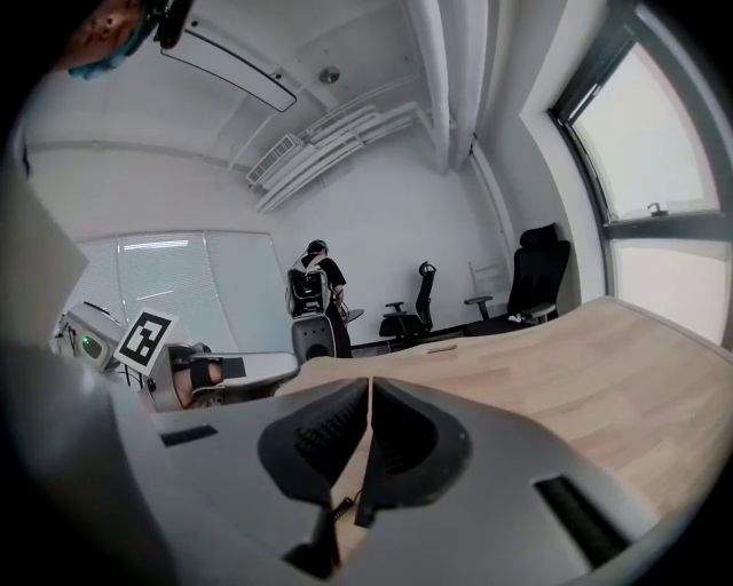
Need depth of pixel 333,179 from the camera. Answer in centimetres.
232.3
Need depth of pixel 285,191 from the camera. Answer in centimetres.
219.1
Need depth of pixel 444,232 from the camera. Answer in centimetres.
195.1
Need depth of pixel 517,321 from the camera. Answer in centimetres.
105.4
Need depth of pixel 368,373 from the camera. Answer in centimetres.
58.7
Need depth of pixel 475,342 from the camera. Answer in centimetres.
52.3
